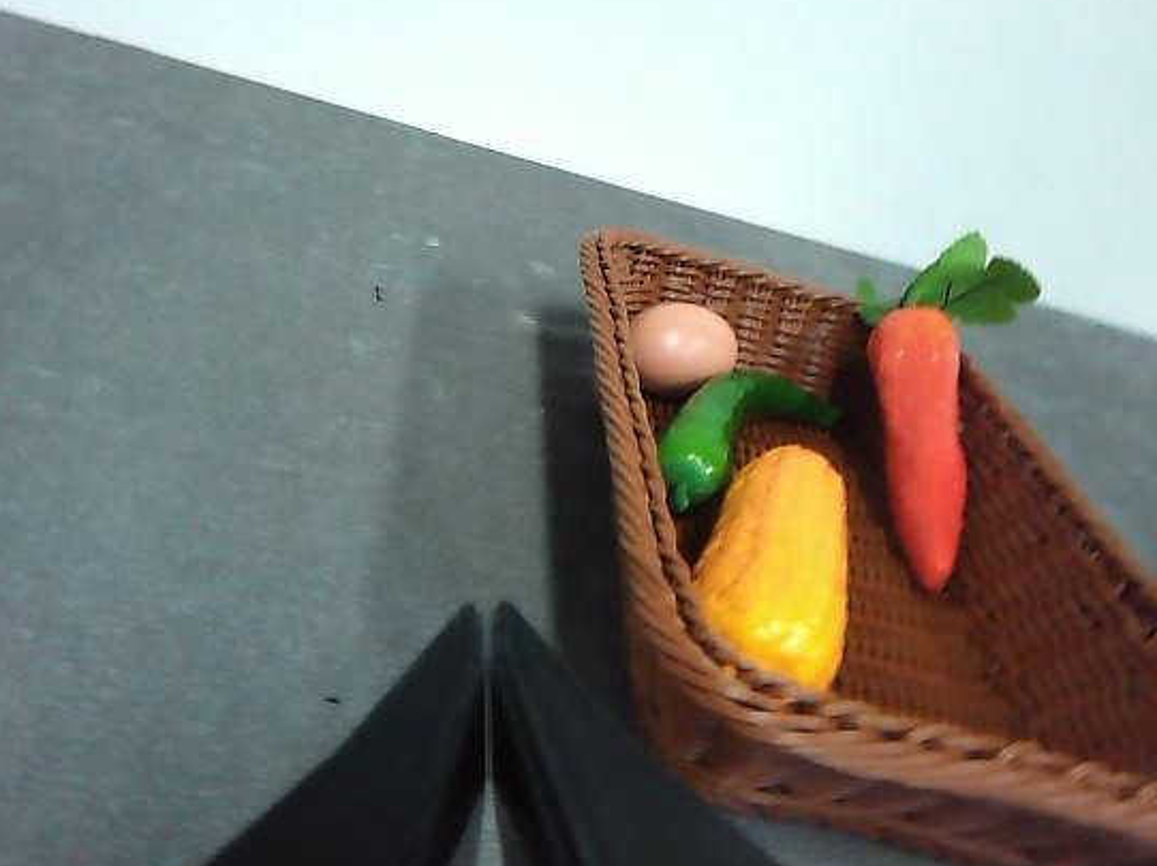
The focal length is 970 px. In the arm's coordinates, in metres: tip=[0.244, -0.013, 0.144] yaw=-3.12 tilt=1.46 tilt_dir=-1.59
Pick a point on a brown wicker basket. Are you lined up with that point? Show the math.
Brown wicker basket: at (1053, 621)
Spot straight below the gripper: below the image
Offset right in the image ≈ 0.232 m
Offset up in the image ≈ 0.173 m
Image right, in the arm's axes = (cos(yaw), sin(yaw)) = (cos(-3.12), sin(-3.12)) = (-1.000, -0.022)
Image up, in the arm's axes = (-sin(yaw), cos(yaw)) = (0.022, -1.000)
Move = offset right · image right + offset up · image up = 0.232 · (-1.000, -0.022) + 0.173 · (0.022, -1.000) = (-0.228, -0.178) m
Goal = tip + move = (0.244, -0.013) + (-0.228, -0.178) = (0.016, -0.191) m
Length of the move = √((-0.228)² + (-0.178)²) = 0.289 m
Lined up (within 0.02 m)? 0.289 ≥ 0.02, so no
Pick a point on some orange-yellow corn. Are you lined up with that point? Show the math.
Orange-yellow corn: at (779, 563)
Spot straight below the gripper: below the image
Offset right in the image ≈ 0.108 m
Offset up in the image ≈ 0.137 m
Image right, in the arm's axes = (cos(yaw), sin(yaw)) = (cos(-3.12), sin(-3.12)) = (-1.000, -0.022)
Image up, in the arm's axes = (-sin(yaw), cos(yaw)) = (0.022, -1.000)
Move = offset right · image right + offset up · image up = 0.108 · (-1.000, -0.022) + 0.137 · (0.022, -1.000) = (-0.105, -0.139) m
Goal = tip + move = (0.244, -0.013) + (-0.105, -0.139) = (0.139, -0.152) m
Length of the move = √((-0.105)² + (-0.139)²) = 0.174 m
Lined up (within 0.02 m)? 0.174 ≥ 0.02, so no
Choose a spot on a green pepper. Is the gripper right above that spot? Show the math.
Green pepper: at (719, 433)
Spot straight below the gripper: below the image
Offset right in the image ≈ 0.114 m
Offset up in the image ≈ 0.231 m
Image right, in the arm's axes = (cos(yaw), sin(yaw)) = (cos(-3.12), sin(-3.12)) = (-1.000, -0.022)
Image up, in the arm's axes = (-sin(yaw), cos(yaw)) = (0.022, -1.000)
Move = offset right · image right + offset up · image up = 0.114 · (-1.000, -0.022) + 0.231 · (0.022, -1.000) = (-0.109, -0.234) m
Goal = tip + move = (0.244, -0.013) + (-0.109, -0.234) = (0.135, -0.247) m
Length of the move = √((-0.109)² + (-0.234)²) = 0.258 m
Lined up (within 0.02 m)? 0.258 ≥ 0.02, so no
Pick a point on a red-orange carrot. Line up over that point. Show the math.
Red-orange carrot: at (922, 437)
Spot straight below the gripper: below the image
Offset right in the image ≈ 0.209 m
Offset up in the image ≈ 0.261 m
Image right, in the arm's axes = (cos(yaw), sin(yaw)) = (cos(-3.12), sin(-3.12)) = (-1.000, -0.022)
Image up, in the arm's axes = (-sin(yaw), cos(yaw)) = (0.022, -1.000)
Move = offset right · image right + offset up · image up = 0.209 · (-1.000, -0.022) + 0.261 · (0.022, -1.000) = (-0.203, -0.266) m
Goal = tip + move = (0.244, -0.013) + (-0.203, -0.266) = (0.041, -0.279) m
Length of the move = √((-0.203)² + (-0.266)²) = 0.335 m
Lined up already (within 0.02 m)? 0.335 ≥ 0.02, so no
